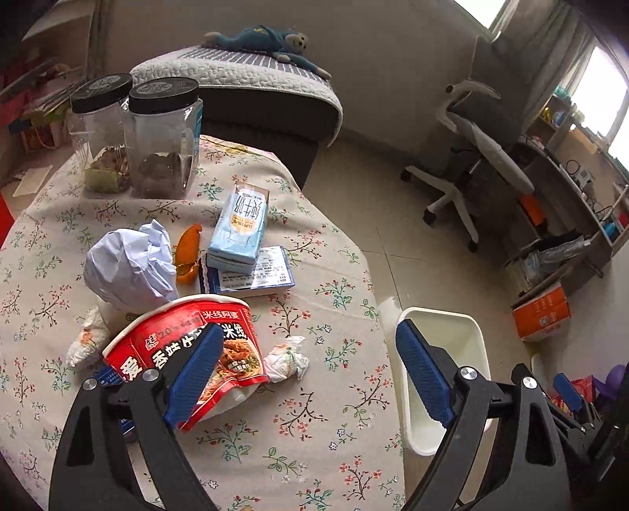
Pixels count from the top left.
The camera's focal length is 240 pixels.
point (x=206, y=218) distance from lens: 12 inches
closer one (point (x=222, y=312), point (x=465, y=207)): point (x=222, y=312)
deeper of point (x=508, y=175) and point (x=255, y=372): point (x=508, y=175)
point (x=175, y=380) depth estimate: 3 inches
